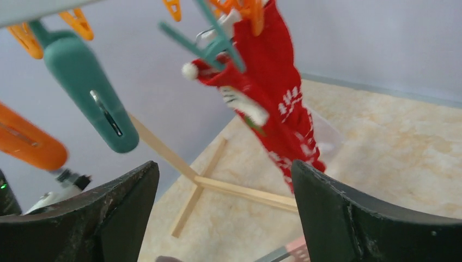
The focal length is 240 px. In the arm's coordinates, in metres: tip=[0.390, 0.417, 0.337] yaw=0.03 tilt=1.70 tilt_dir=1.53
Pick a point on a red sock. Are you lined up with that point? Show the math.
Red sock: pixel (278, 104)
Going straight down, the gripper lands: below the picture
Error right in the picture ≈ 0.034 m
Error up in the picture ≈ 0.119 m
Picture right, in the arm's axes = (cos(yaw), sin(yaw)) = (cos(0.03), sin(0.03)) = (1.000, 0.030)
Picture up, in the arm's axes = (-sin(yaw), cos(yaw)) = (-0.030, 1.000)
Move = error right × picture right + error up × picture up = 0.034 × (1.000, 0.030) + 0.119 × (-0.030, 1.000) = (0.030, 0.120) m
Target = tip + move = (0.390, 0.417) + (0.030, 0.120) = (0.420, 0.537) m
Distance to move = √(0.030² + 0.120²) = 0.124 m
Lined up (within 0.02 m)? 0.124 ≥ 0.02, so no
